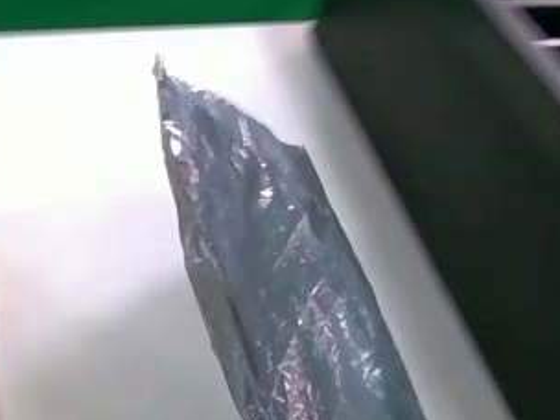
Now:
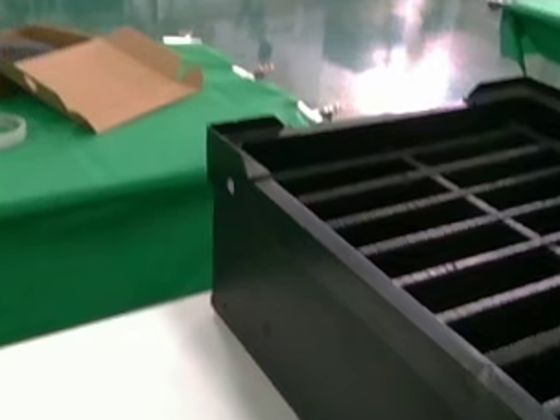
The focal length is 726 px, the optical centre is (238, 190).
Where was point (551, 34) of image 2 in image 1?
out of view
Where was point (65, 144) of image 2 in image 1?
out of view
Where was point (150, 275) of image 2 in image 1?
[241, 1]
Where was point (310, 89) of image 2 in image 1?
out of view
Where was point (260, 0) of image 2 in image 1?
out of view
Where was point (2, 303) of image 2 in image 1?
out of view
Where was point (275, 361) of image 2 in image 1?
[367, 106]
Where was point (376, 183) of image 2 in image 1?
out of view
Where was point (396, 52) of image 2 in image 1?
out of view
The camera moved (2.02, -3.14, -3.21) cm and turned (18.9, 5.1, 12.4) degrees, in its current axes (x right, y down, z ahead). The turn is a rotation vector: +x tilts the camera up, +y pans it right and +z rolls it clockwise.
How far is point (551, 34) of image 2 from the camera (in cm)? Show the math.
Match in image 1: out of view, so can't triangulate
Estimated depth: about 167.7 cm
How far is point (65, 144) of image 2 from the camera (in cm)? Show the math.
Match in image 1: out of view, so can't triangulate
Estimated depth: about 95.8 cm
